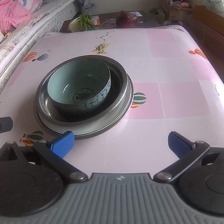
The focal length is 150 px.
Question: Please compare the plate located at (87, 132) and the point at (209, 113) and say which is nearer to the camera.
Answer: the plate located at (87, 132)

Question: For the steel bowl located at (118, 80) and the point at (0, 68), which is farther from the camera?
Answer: the point at (0, 68)

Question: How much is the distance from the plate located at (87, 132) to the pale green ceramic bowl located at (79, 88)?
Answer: 117 mm

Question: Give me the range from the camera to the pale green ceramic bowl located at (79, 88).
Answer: 299 mm

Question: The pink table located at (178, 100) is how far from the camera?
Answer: 285 mm

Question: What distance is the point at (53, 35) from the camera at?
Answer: 585 mm

